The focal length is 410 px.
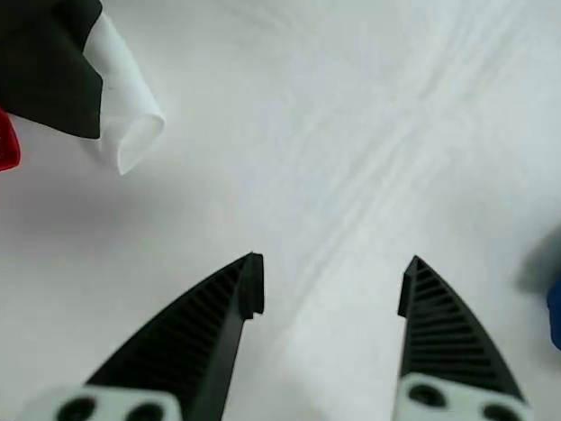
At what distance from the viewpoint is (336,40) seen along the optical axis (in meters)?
0.181

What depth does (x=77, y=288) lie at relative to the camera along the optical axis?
0.225 metres

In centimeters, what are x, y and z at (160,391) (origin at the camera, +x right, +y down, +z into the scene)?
(-2.3, 3.5, 8.0)

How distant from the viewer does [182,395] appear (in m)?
0.079

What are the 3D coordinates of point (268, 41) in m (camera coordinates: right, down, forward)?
(-0.005, -0.075, 0.181)

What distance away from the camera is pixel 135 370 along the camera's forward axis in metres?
0.085

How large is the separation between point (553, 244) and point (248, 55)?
18.4 cm

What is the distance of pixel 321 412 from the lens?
0.257 metres

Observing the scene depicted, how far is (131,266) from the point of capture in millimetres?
220

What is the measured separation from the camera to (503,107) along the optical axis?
0.626 ft

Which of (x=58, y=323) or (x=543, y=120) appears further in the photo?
(x=58, y=323)

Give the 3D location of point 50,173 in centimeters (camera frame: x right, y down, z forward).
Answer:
(-11.3, -1.8, 20.2)

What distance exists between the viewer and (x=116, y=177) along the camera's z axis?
0.203 meters

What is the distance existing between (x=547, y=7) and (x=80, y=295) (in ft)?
0.882

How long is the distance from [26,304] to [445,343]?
0.744 feet

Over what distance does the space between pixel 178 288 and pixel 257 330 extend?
51mm

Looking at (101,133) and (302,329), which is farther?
(302,329)

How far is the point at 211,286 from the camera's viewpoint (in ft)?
0.376

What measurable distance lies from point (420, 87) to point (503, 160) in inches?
2.22

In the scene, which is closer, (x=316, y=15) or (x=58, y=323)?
(x=316, y=15)

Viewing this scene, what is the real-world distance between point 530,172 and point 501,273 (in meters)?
0.057
